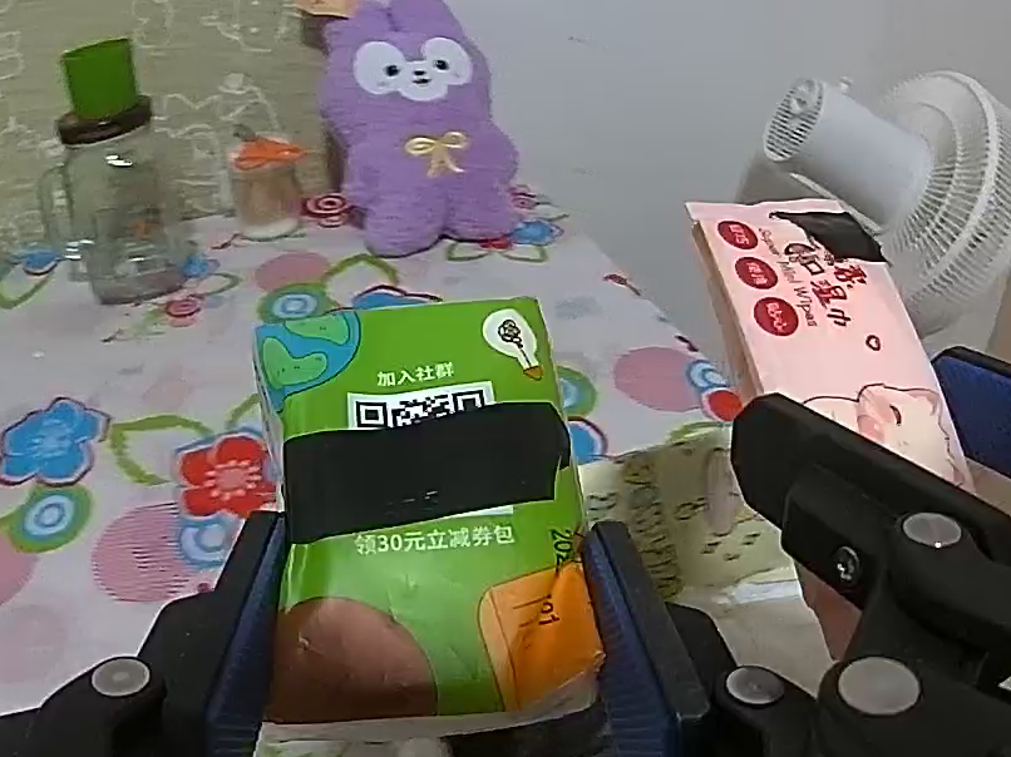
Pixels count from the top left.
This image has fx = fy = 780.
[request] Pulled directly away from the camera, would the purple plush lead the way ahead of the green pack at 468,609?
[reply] Yes.
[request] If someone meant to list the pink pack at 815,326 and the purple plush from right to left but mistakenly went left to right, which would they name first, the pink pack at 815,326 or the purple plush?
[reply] The purple plush.
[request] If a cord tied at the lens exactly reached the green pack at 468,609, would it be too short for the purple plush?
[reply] Yes.
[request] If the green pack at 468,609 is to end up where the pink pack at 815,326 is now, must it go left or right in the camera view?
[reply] Right.
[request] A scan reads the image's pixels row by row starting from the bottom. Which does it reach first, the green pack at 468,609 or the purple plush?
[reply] The green pack.
